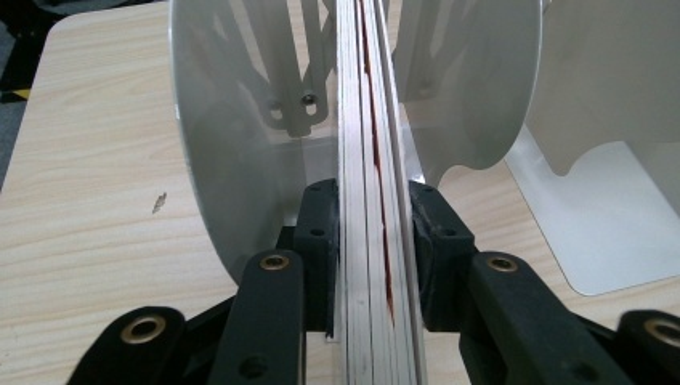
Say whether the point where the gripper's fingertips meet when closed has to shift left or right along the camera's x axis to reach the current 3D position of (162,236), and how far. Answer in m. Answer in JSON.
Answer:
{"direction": "left", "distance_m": 0.123}

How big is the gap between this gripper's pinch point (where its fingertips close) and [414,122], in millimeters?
130

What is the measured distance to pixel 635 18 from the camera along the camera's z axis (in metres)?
0.143

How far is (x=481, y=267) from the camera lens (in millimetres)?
71

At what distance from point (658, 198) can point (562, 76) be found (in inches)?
4.33

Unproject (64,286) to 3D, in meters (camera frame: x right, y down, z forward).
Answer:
(-0.167, 0.057, 0.209)

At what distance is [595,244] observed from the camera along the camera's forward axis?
0.209 metres

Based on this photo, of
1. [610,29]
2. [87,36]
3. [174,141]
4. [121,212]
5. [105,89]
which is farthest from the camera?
[87,36]

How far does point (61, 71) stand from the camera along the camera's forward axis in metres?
0.290

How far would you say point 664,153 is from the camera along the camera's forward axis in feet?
0.706

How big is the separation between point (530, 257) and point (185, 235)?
0.214m

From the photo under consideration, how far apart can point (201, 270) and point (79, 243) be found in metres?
0.085

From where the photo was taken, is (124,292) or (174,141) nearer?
(124,292)

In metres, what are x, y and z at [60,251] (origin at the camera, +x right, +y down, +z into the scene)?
(-0.178, 0.037, 0.220)

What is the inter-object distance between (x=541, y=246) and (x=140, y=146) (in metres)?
0.280

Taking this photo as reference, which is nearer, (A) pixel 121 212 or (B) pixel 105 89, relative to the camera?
(A) pixel 121 212

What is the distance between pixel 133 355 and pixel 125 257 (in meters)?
0.192

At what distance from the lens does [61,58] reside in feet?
0.973

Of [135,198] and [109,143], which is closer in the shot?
[135,198]

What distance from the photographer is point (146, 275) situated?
0.211 metres

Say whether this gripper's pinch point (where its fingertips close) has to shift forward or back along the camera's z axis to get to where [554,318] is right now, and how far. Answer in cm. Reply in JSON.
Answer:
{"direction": "back", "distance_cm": 5.6}

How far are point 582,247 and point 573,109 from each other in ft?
0.274

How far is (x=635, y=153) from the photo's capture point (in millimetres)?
233

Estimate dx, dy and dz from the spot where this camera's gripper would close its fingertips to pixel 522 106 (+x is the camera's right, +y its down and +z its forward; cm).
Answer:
(4.2, -3.2, -1.5)

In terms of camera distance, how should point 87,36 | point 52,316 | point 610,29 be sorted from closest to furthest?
point 610,29, point 52,316, point 87,36

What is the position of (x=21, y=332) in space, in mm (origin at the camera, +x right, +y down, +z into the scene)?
(-182, 80, 198)

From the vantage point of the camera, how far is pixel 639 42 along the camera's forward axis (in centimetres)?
14.3
